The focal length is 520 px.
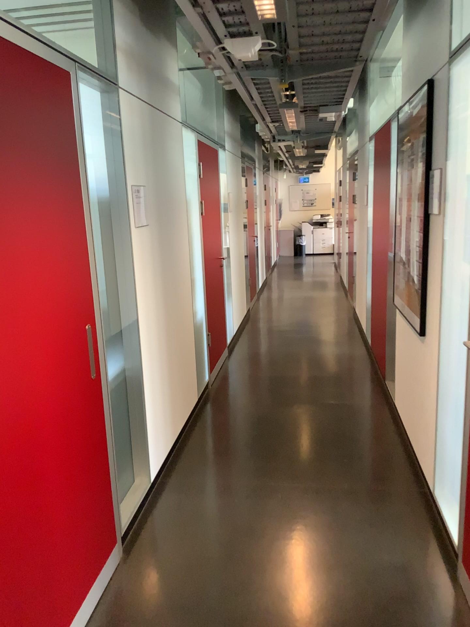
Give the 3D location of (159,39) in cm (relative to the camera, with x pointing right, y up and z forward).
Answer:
(-47, 167, 325)

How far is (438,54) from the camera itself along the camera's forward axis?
235 cm

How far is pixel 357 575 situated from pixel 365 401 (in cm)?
199

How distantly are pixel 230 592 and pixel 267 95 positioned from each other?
3291 mm

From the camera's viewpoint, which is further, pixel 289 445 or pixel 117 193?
pixel 289 445

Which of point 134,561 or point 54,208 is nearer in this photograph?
point 54,208

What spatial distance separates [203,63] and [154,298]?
133 cm

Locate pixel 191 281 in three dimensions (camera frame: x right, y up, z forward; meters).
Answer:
(-0.32, 0.19, 3.91)

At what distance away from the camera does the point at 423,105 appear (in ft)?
8.43

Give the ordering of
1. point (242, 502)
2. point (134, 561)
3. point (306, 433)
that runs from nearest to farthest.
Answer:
point (134, 561) < point (242, 502) < point (306, 433)

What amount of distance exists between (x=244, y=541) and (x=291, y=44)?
7.95 ft

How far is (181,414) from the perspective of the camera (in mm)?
3682

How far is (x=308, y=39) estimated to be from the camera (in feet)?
8.26

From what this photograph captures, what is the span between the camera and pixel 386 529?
2.52 metres

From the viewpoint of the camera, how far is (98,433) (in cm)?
220

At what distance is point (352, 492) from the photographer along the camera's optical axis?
112 inches

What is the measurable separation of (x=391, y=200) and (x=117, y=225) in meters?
2.05

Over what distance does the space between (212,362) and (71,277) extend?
3.08 metres

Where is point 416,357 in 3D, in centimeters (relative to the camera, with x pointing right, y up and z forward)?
(101, -28, 289)

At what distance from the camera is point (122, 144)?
2.58 meters

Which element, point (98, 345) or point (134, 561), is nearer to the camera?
point (98, 345)

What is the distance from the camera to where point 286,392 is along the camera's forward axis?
4387mm

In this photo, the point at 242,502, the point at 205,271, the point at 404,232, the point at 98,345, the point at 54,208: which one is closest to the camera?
the point at 54,208
